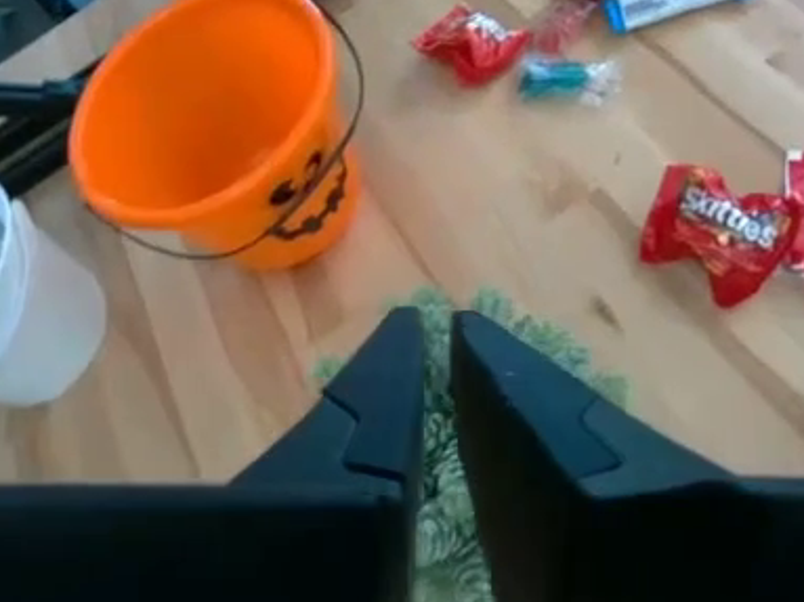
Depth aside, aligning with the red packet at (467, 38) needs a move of 0.045 m right and 0.014 m up.
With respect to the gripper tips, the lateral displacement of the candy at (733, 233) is 0.172 m right.
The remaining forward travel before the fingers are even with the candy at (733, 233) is 0.242 m.
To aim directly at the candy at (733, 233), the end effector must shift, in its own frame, down.
